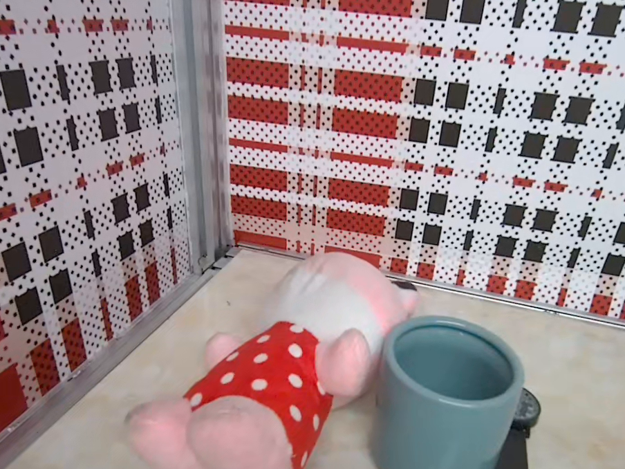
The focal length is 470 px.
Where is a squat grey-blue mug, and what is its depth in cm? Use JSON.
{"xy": [451, 372], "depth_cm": 29.3}
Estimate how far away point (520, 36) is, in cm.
41.1
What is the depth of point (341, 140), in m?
0.49
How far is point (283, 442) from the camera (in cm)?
21.7
